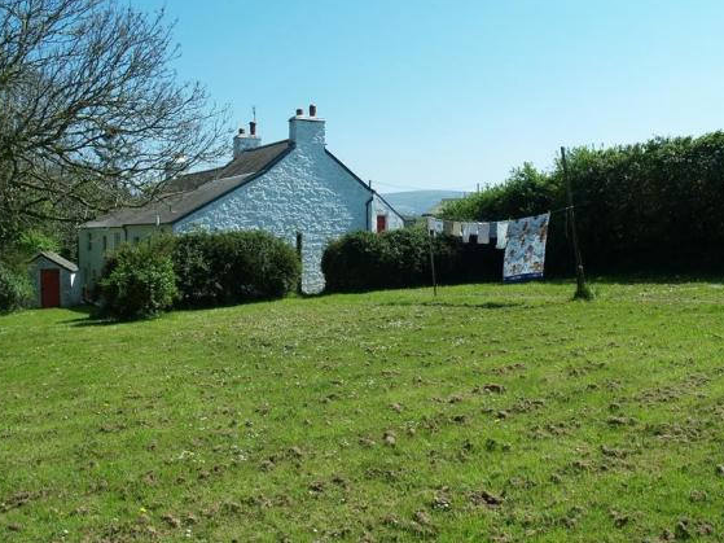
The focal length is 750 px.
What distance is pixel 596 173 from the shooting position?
2647 cm

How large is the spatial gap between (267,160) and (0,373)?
20.9 m

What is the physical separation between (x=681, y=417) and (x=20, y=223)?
42.4 feet

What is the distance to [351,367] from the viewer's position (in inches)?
422

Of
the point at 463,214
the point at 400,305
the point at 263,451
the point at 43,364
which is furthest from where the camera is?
the point at 463,214

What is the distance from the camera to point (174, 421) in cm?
820

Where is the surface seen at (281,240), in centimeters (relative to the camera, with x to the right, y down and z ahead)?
(-285, -111, 2705)

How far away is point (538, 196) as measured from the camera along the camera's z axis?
2829 centimetres

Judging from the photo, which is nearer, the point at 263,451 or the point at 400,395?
the point at 263,451

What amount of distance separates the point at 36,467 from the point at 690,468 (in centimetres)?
555

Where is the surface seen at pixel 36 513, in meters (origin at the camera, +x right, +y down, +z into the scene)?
(-2.41, 1.80, 5.78)

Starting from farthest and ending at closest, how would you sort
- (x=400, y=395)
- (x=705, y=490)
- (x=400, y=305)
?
(x=400, y=305), (x=400, y=395), (x=705, y=490)

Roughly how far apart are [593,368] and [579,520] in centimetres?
470

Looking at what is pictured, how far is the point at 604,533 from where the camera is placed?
479cm

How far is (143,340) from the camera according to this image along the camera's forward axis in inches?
622

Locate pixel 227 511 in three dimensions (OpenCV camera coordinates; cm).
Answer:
(-97, 173, 555)

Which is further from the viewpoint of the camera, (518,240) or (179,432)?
(518,240)

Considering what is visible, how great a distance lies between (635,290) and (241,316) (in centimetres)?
1007

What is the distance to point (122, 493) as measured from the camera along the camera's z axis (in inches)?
239

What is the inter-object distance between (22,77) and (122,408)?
21.9 ft

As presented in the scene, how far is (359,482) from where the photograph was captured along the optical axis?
5950mm

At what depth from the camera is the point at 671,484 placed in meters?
5.47

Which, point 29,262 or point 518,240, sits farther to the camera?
point 29,262
